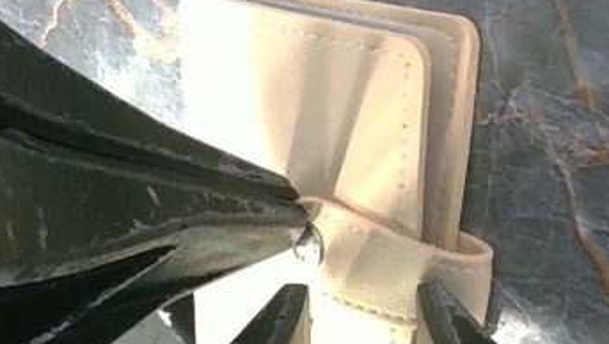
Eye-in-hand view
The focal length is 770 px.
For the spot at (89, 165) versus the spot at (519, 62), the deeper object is the spot at (519, 62).
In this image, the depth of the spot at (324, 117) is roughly 15.6cm.
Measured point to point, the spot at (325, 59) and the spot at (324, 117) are 1.2cm apart.
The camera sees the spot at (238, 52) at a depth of 17.0cm.
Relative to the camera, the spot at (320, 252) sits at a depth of 15.9cm.
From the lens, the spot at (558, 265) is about 13.4cm away.
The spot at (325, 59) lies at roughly 15.2cm from the camera.
